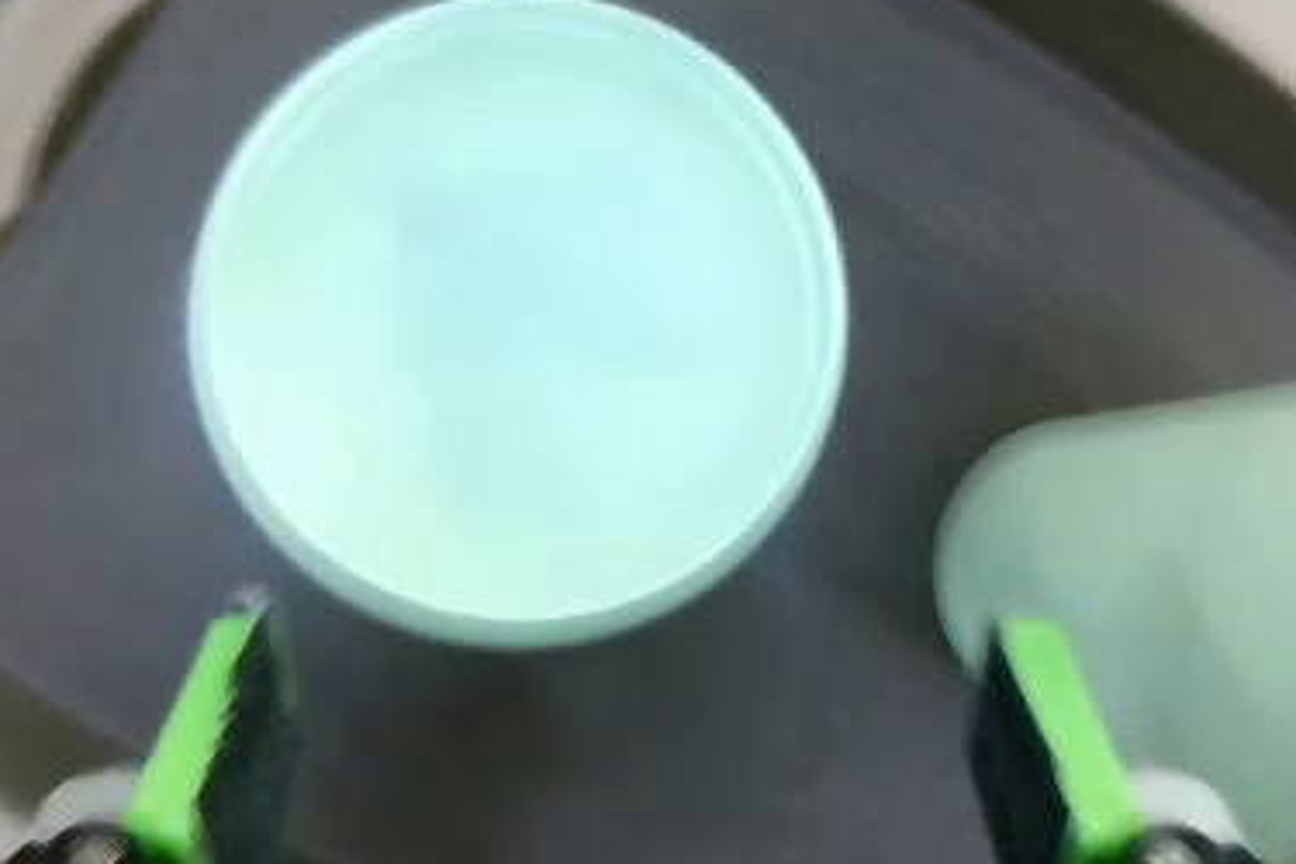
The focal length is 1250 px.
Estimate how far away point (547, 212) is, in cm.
23.8
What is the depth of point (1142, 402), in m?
0.280
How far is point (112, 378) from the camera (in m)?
0.256
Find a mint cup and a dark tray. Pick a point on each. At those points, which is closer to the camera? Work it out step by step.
Mint cup: pixel (520, 278), depth ≈ 23.8 cm
Dark tray: pixel (696, 827), depth ≈ 26.2 cm
Comparison: 23.8 < 26.2
Answer: mint cup
